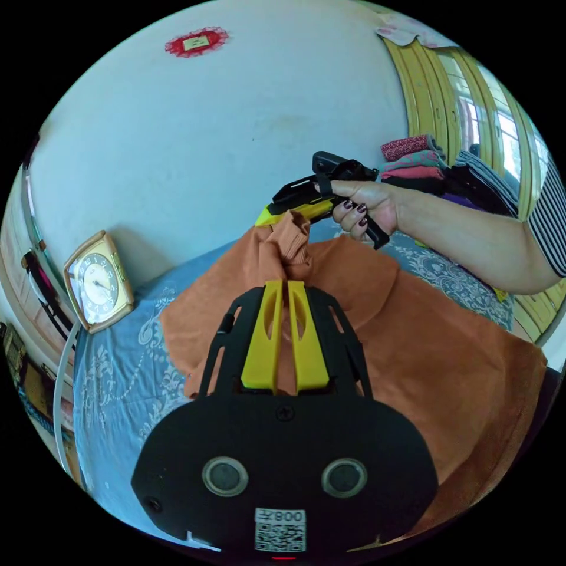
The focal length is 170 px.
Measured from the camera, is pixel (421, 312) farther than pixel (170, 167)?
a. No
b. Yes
a. No
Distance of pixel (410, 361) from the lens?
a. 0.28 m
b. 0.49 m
a. 0.28 m
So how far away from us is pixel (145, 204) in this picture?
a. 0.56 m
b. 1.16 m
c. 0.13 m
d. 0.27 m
a. 0.56 m
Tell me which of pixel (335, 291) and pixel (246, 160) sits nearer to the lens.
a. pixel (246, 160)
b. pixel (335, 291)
b. pixel (335, 291)
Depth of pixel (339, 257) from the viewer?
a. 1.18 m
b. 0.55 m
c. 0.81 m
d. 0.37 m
b. 0.55 m
